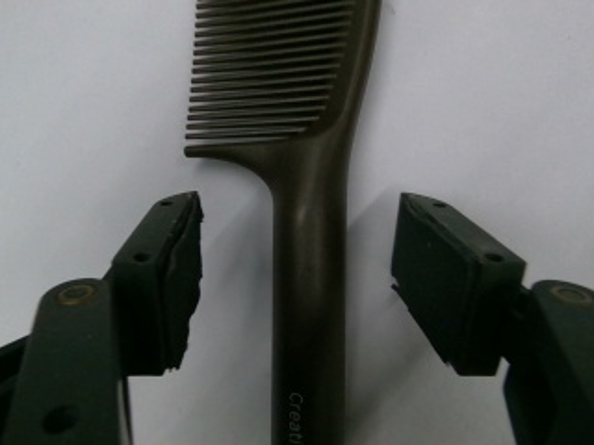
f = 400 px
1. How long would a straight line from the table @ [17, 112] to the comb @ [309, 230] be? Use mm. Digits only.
106
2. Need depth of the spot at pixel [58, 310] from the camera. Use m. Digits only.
0.060
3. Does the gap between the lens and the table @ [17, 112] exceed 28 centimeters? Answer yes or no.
No.
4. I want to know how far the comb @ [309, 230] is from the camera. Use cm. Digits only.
8.9
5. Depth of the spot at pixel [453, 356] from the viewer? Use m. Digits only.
0.076
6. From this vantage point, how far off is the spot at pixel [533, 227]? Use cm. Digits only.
10.5
